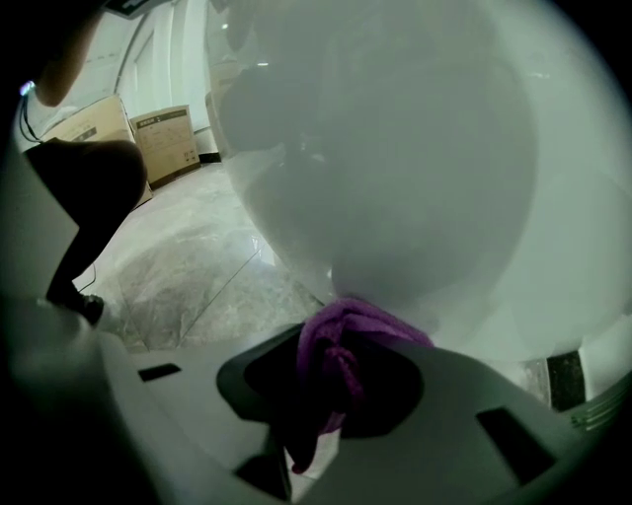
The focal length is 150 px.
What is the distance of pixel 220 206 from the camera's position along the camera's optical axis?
1.492 ft

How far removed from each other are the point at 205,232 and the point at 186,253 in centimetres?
8.5

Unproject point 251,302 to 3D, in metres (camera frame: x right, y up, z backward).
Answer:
(-0.117, -0.086, -0.227)

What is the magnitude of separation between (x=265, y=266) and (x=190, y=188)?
2.539 feet

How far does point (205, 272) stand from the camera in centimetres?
26.2

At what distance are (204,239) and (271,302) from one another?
0.893 feet

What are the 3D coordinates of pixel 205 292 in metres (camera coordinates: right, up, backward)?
(-0.215, -0.078, -0.231)

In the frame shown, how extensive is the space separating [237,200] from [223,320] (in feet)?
1.422

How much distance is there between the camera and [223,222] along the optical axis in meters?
0.386

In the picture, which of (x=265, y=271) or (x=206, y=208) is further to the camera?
(x=206, y=208)

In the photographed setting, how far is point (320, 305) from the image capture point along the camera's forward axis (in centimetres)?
22.8

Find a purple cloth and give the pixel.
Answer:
[349,324]

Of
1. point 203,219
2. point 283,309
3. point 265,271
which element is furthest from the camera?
point 203,219

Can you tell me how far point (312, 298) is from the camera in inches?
9.32

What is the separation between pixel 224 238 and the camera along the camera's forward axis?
1.108 feet

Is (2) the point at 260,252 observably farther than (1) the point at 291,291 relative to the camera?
Yes

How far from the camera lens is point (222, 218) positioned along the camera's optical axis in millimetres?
400

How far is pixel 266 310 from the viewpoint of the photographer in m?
0.219
